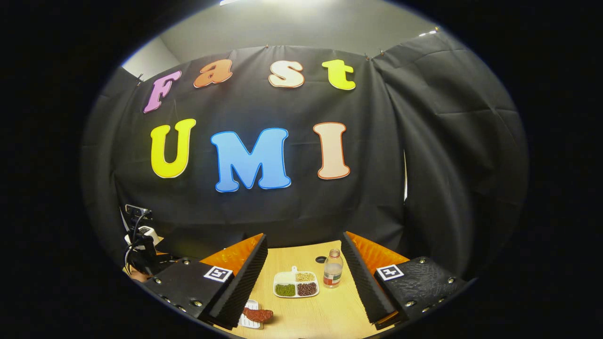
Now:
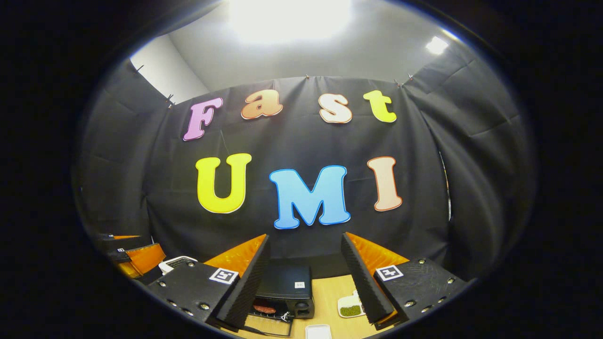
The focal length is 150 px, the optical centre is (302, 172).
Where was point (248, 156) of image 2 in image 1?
[193, 121]
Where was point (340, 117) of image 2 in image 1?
[290, 82]
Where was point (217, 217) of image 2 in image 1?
[169, 184]
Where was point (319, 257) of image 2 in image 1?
[259, 223]
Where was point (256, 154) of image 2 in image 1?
[200, 118]
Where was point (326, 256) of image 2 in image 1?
[266, 222]
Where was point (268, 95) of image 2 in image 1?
[221, 64]
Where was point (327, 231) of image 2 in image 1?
[266, 196]
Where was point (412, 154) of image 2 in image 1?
[368, 124]
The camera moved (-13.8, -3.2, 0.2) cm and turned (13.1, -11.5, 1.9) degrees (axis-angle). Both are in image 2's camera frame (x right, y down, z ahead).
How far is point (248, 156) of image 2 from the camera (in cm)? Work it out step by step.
Match in image 1: (193, 121)
Lens distortion: too large to triangulate
Estimated depth: about 65.9 cm
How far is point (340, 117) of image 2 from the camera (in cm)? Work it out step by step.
Match in image 1: (290, 82)
Lens distortion: too large to triangulate
Estimated depth: about 72.9 cm
